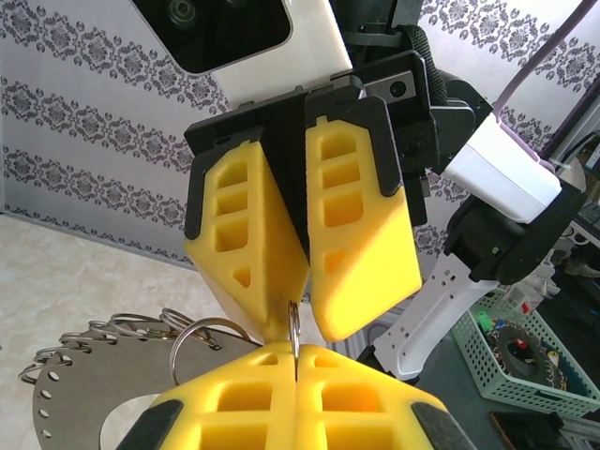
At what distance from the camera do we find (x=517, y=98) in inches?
25.82

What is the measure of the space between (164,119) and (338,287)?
674 mm

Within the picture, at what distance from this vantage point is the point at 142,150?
70.7 centimetres

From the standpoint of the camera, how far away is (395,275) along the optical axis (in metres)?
0.10

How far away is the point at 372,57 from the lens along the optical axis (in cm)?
20.1

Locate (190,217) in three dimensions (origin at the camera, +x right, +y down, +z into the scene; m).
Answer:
(-0.032, -0.003, 0.116)

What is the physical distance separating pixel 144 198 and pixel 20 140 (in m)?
0.25

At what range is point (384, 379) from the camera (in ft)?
0.24

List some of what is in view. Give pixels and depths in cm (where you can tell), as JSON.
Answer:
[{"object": "green basket", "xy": [534, 348], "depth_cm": 83.4}, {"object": "grey plate", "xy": [85, 398]}, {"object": "small split ring", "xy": [292, 323]}]

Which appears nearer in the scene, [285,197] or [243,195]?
[243,195]

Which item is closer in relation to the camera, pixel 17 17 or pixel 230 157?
pixel 230 157

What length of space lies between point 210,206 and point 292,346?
0.169 ft

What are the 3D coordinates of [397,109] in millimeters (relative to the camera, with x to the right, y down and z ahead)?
(41, -47, 147)

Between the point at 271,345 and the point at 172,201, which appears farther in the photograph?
the point at 172,201

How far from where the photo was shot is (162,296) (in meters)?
0.68

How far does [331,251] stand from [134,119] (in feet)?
2.27

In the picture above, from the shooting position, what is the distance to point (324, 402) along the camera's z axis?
7.3 centimetres

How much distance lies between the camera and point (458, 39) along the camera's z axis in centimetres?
60.5
